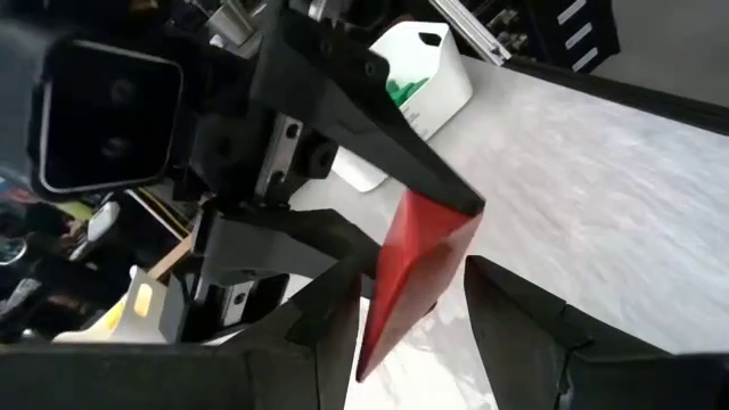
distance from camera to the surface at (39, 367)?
37 millimetres

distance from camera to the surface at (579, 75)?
339 millimetres

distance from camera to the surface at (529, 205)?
287 millimetres

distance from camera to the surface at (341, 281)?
85 millimetres

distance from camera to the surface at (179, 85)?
125 millimetres

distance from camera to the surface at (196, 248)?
143 millimetres

